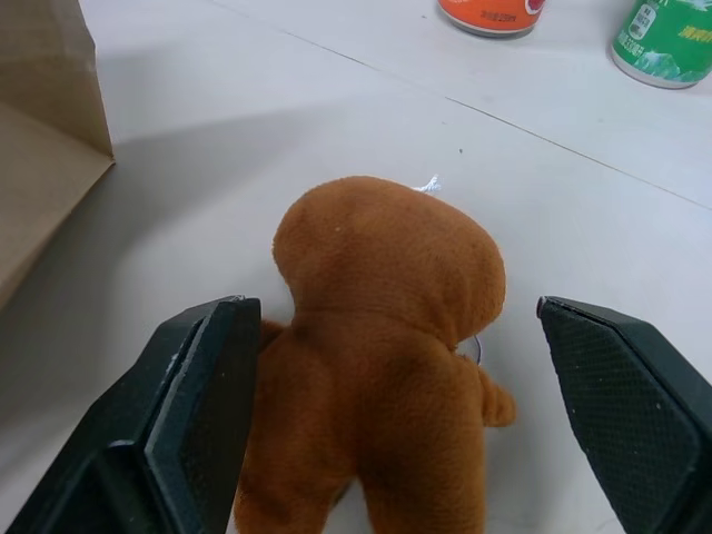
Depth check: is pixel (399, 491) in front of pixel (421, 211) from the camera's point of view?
yes
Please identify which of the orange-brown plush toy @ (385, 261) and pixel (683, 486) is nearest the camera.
pixel (683, 486)
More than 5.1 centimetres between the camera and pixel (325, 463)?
yes
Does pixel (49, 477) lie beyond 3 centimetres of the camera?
yes
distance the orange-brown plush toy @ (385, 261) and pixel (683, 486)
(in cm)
7.2 centimetres
